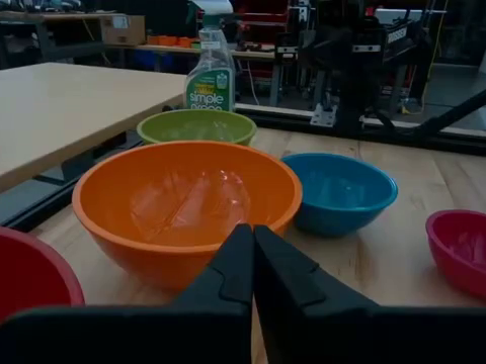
the orange bowl @ column 186, row 197 sideways distance from gripper: left by 0.066m
gripper advance needed to reach the orange bowl @ column 186, row 197: 0.299m
